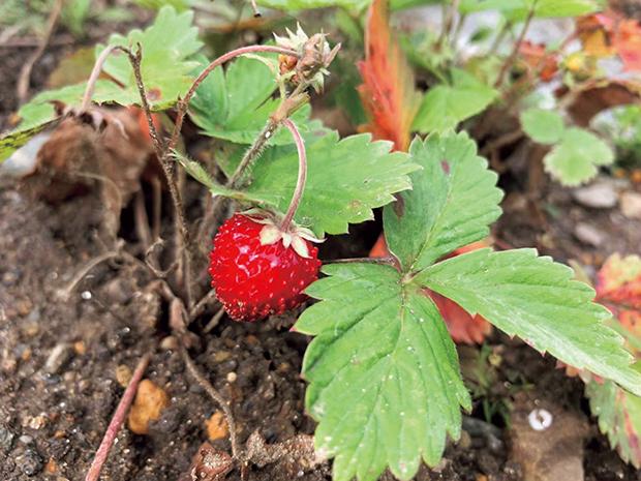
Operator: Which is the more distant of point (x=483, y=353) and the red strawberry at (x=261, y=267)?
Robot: Point (x=483, y=353).
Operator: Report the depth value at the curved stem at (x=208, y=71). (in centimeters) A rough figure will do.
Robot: 14 cm.
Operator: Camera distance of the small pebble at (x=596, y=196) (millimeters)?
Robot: 234 mm.
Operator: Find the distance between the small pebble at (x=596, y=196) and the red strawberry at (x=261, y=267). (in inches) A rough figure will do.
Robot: 5 in.
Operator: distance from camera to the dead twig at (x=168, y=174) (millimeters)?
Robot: 147 mm.
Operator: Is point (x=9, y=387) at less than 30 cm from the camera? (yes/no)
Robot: Yes.
